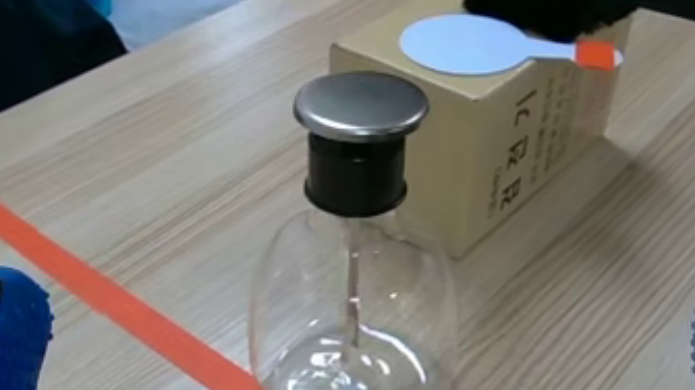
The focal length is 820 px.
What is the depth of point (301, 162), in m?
0.538
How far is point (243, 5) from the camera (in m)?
0.730
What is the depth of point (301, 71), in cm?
63.4
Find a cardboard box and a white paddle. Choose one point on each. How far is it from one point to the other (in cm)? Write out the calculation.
Cardboard box: pixel (521, 150), depth ≈ 45.7 cm
White paddle: pixel (465, 46), depth ≈ 42.5 cm
Gap in the image plane ≈ 6.2 cm
Depth gap = 45.7 - 42.5 = 3.2 cm
Total distance = sqrt(gap in the image plane^2 + depth gap^2) = sqrt(6.2^2 + 3.2^2) = 7.0 cm
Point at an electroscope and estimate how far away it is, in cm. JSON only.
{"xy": [351, 285], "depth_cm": 32.8}
